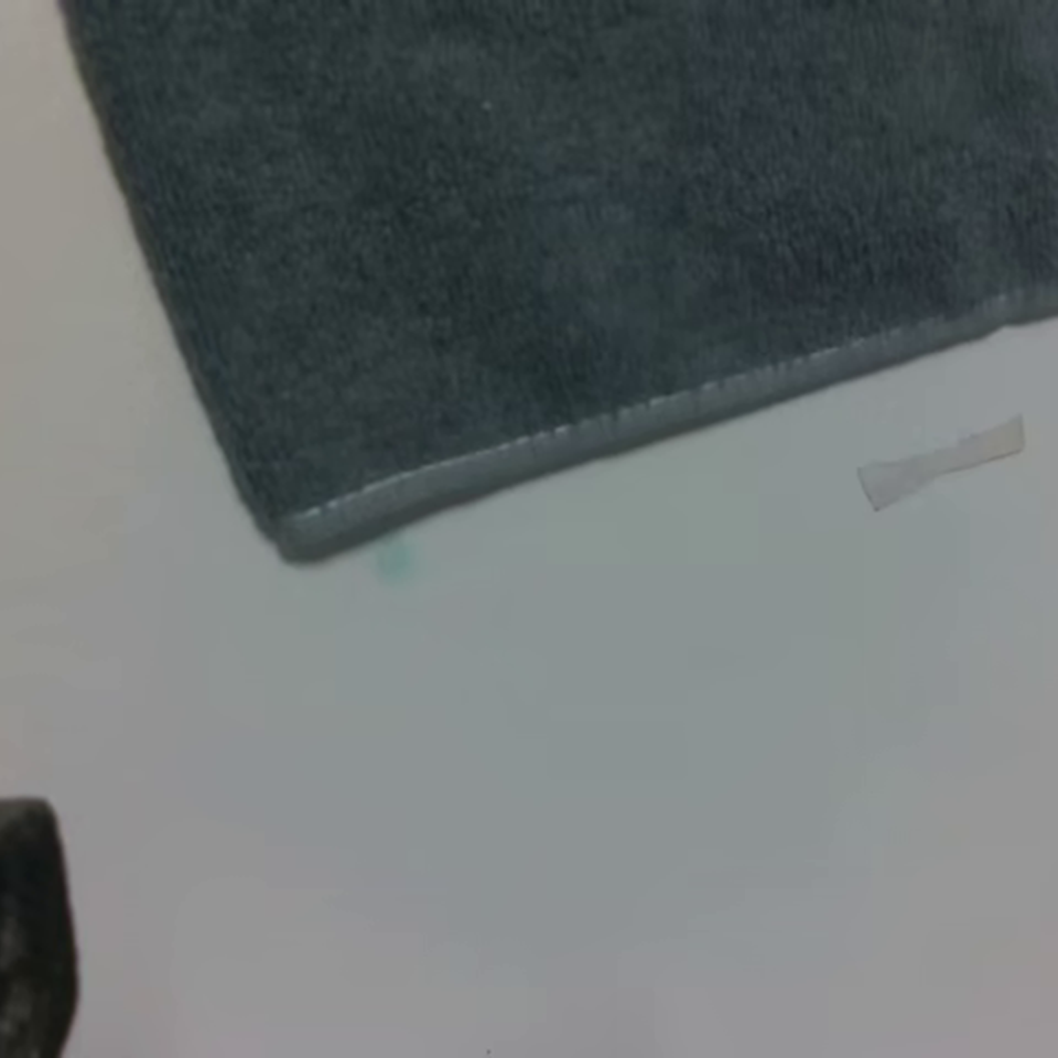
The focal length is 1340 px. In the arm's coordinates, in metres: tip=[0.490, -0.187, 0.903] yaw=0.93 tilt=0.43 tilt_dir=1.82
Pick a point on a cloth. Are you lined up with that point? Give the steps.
Cloth: pixel (474, 243)
Going straight down, the gripper lands at: (324, 632)
Error right in the image ≈ 0.027 m
Error up in the image ≈ 0.076 m
Image right, in the arm's axes = (cos(yaw), sin(yaw)) = (cos(0.93), sin(0.93)) = (0.598, 0.802)
Image up, in the arm's axes = (-sin(yaw), cos(yaw)) = (-0.802, 0.598)
Move = error right × image right + error up × image up = 0.027 × (0.598, 0.802) + 0.076 × (-0.802, 0.598) = (-0.045, 0.067) m
New position = tip + move = (0.490, -0.187) + (-0.045, 0.067) = (0.445, -0.120) m
Length of the move = √((-0.045)² + 0.067²) = 0.081 m
Lined up (within 0.02 m)? 0.081 ≥ 0.02, so no
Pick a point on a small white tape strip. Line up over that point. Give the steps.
Small white tape strip: pixel (887, 483)
Going straight down, the gripper lands at: (324, 632)
Error right in the image ≈ 0.123 m
Error up in the image ≈ 0.029 m
Image right, in the arm's axes = (cos(yaw), sin(yaw)) = (cos(0.93), sin(0.93)) = (0.598, 0.802)
Image up, in the arm's axes = (-sin(yaw), cos(yaw)) = (-0.802, 0.598)
Move = error right × image right + error up × image up = 0.123 × (0.598, 0.802) + 0.029 × (-0.802, 0.598) = (0.050, 0.116) m
New position = tip + move = (0.490, -0.187) + (0.050, 0.116) = (0.540, -0.071) m
Length of the move = √(0.050² + 0.116²) = 0.126 m
Lined up before the move (within 0.02 m)? 0.126 ≥ 0.02, so no
